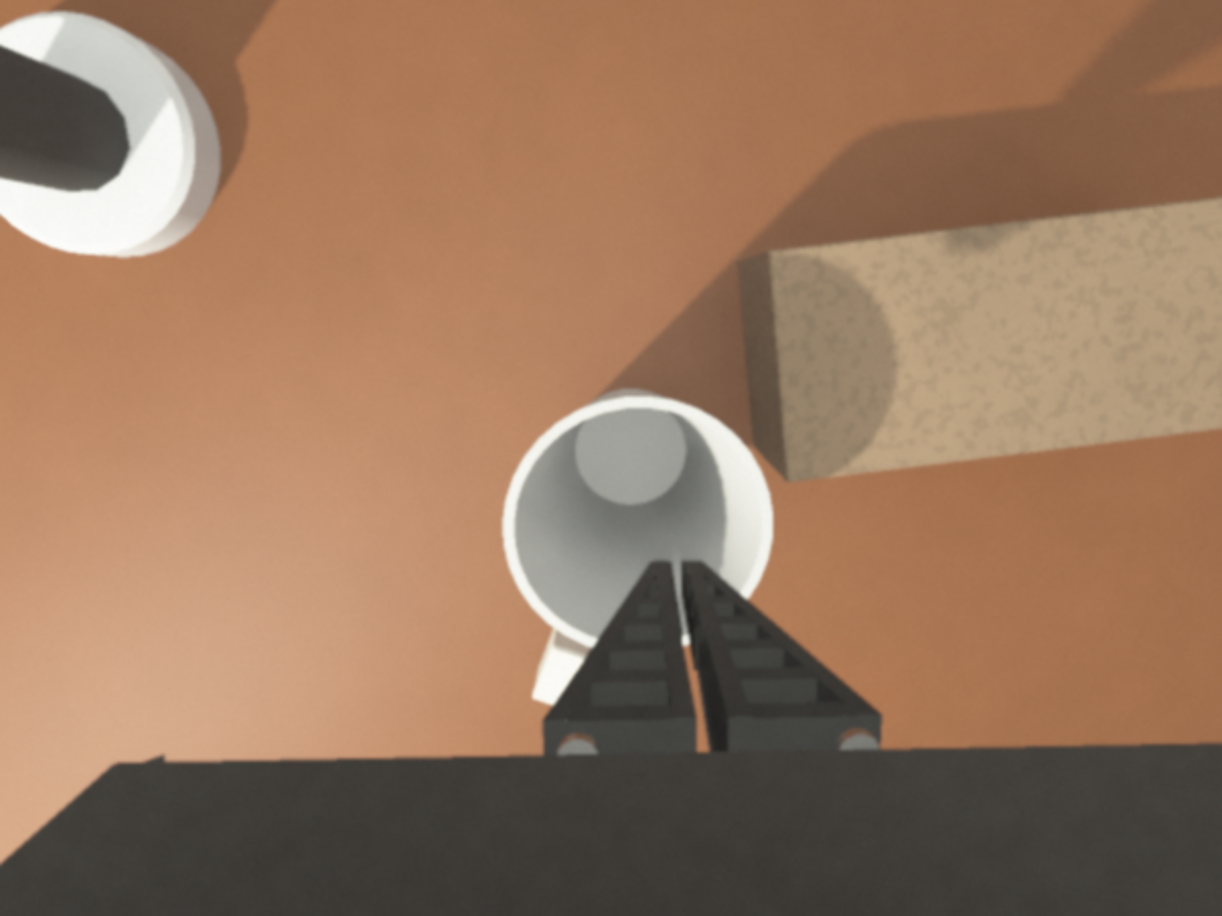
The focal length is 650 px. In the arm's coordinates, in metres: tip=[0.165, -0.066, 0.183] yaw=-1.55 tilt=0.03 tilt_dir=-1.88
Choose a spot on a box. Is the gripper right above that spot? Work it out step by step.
Box: pixel (987, 339)
Spot straight below the gripper: (646, 443)
Gap right in the image: about 0.123 m
Gap up in the image: about 0.049 m
Image right, in the arm's axes = (cos(yaw), sin(yaw)) = (cos(-1.55), sin(-1.55)) = (0.021, -1.000)
Image up, in the arm's axes = (-sin(yaw), cos(yaw)) = (1.000, 0.021)
Move = gap right * image right + gap up * image up = 0.123 * (0.021, -1.000) + 0.049 * (1.000, 0.021) = (0.052, -0.122) m
Target = tip + move = (0.165, -0.066) + (0.052, -0.122) = (0.217, -0.188) m
Distance to move = sqrt(0.052^2 + (-0.122)^2) = 0.133 m
Lined up (within 0.02 m)? 0.133 >= 0.02, so no
